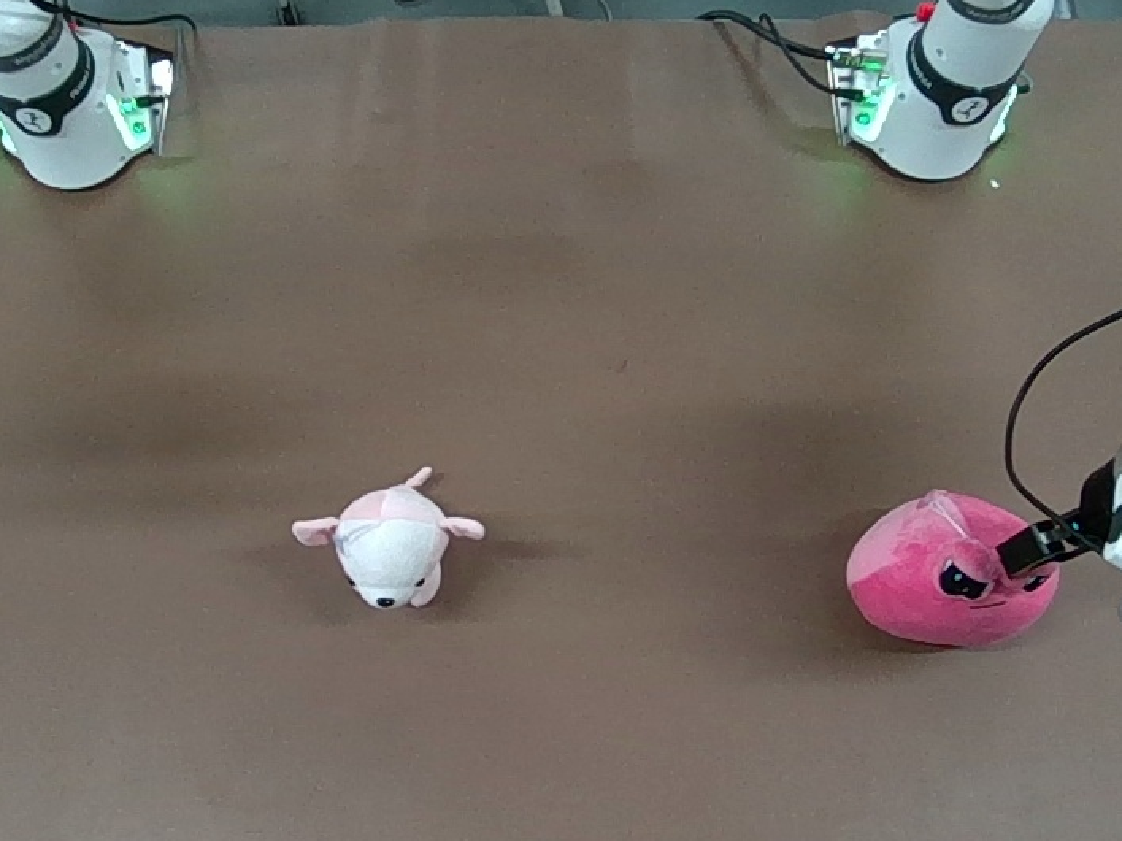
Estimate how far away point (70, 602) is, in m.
1.11
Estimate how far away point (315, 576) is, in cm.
111.5
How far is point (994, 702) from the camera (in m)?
1.05
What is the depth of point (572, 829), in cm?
101.6
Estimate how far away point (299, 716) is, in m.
1.06
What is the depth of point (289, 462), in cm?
116.0
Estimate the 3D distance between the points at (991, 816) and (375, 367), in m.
0.79
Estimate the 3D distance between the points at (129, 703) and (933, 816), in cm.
80.8
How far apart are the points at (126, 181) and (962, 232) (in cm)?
101.5
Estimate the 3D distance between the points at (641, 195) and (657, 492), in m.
0.39
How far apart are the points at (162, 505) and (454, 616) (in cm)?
34.5
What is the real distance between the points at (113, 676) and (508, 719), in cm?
41.0
